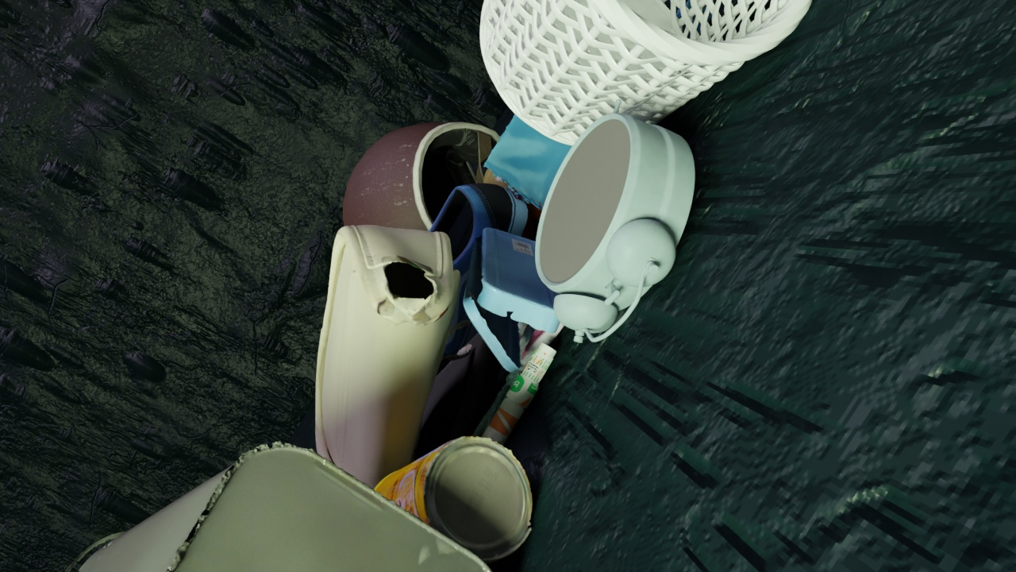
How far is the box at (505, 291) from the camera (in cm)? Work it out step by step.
Edges: (475, 246), (520, 365)
True size ≈ 10.0 cm
Apparent size = √((520 − 475)² + (365 − 246)²) = 127 px
Focal length ≈ 730 px
Depth = focal length × true size ÷ apparent size = 730 × 10.0 ÷ 127 = 57.5 cm
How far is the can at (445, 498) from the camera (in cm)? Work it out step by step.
Edges: (390, 473), (514, 552)
True size ≈ 8.5 cm
Apparent size = √((514 − 390)² + (552 − 473)²) = 147 px
Depth = focal length × true size ÷ apparent size = 730 × 8.5 ÷ 147 = 42.2 cm
